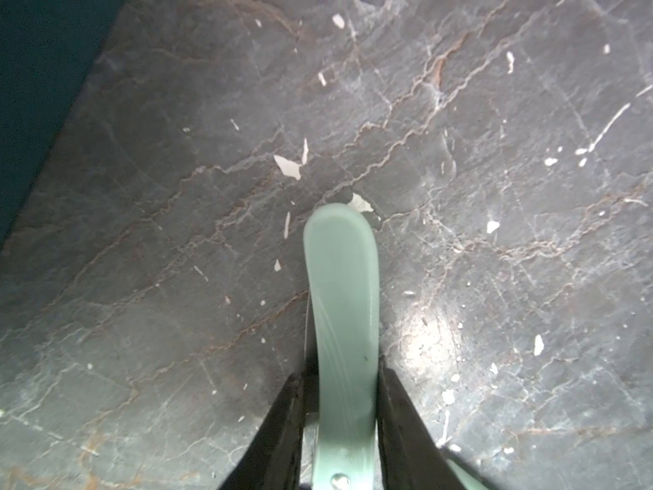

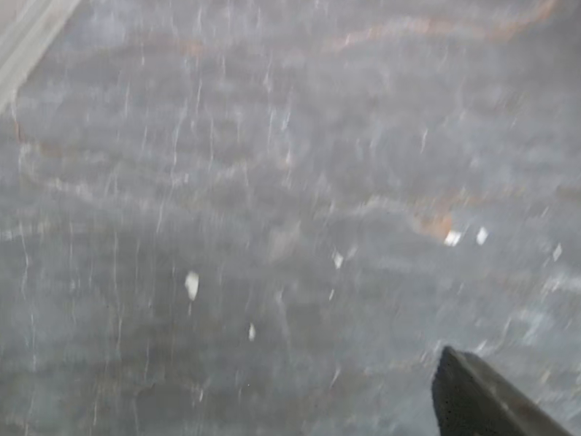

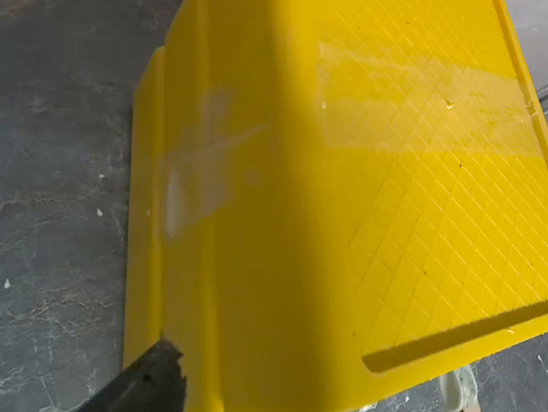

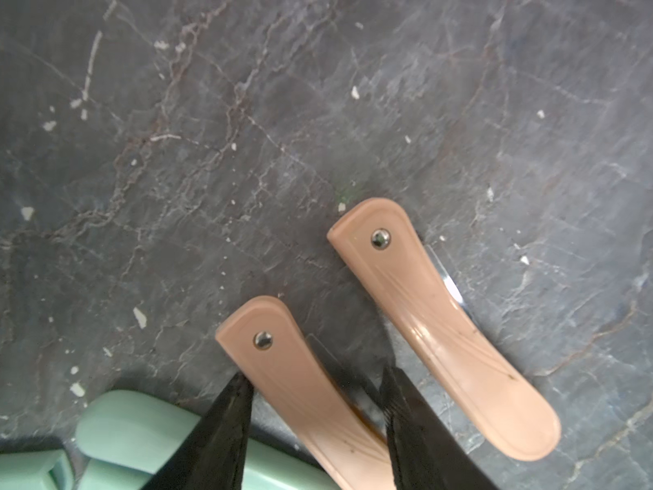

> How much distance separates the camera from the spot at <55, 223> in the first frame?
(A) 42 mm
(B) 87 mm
B
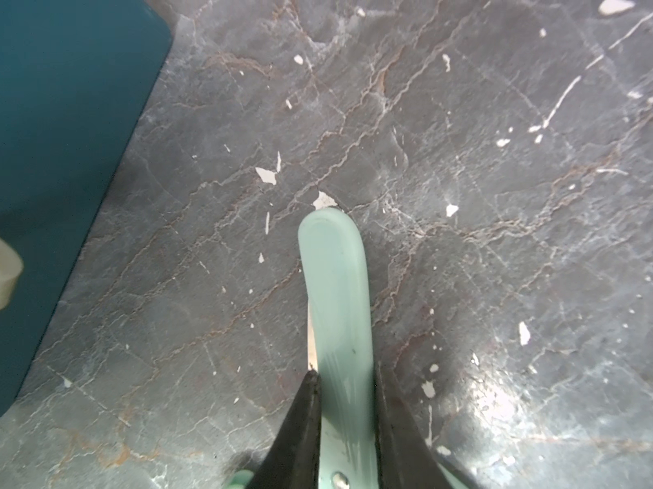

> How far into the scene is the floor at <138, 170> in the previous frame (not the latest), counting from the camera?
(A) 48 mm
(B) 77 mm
B
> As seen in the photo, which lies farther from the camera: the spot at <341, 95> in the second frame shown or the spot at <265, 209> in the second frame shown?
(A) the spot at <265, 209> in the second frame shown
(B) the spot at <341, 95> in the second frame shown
B
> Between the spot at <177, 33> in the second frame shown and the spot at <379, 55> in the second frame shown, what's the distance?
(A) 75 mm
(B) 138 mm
B
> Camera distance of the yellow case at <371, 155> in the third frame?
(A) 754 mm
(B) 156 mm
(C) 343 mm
B
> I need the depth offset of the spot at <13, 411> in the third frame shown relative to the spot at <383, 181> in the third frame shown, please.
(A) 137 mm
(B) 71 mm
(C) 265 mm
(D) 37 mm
A
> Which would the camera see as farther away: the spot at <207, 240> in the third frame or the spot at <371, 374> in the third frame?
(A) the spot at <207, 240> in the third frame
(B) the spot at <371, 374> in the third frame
A
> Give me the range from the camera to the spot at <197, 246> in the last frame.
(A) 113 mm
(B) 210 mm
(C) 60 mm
A
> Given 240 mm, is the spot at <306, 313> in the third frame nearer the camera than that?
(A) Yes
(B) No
A
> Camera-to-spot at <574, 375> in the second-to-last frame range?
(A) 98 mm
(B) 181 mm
A
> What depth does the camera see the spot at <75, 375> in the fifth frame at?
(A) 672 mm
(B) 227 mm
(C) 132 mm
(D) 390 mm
C
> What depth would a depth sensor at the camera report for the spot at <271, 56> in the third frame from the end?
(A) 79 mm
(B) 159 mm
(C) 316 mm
B
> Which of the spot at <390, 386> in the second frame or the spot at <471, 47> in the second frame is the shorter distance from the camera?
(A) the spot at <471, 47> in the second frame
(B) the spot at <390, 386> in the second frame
B
